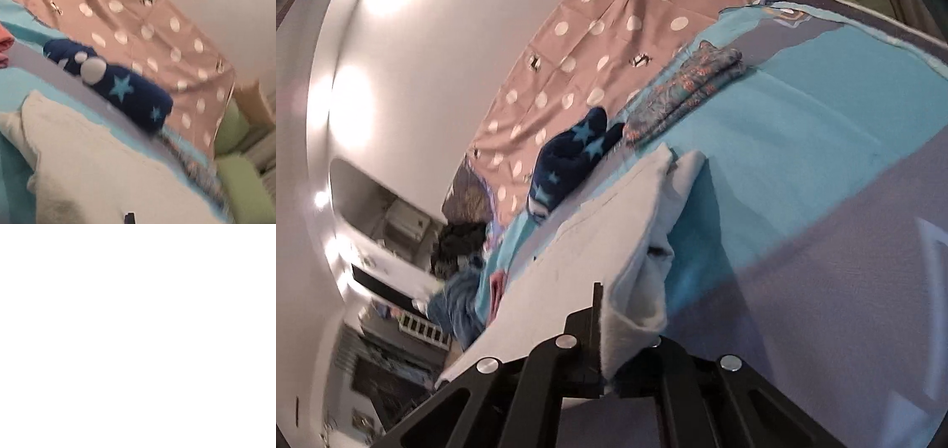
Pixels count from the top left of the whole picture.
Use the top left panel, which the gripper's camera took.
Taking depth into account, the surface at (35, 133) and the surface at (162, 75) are 100.7 cm apart.
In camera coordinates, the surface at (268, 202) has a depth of 113.8 cm.
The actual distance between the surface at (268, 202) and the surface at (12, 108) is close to 137.1 cm.
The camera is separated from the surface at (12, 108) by 25.6 cm.
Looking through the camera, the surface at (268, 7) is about 136.7 cm away.
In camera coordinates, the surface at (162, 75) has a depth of 114.8 cm.
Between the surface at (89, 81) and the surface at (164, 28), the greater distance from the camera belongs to the surface at (164, 28).
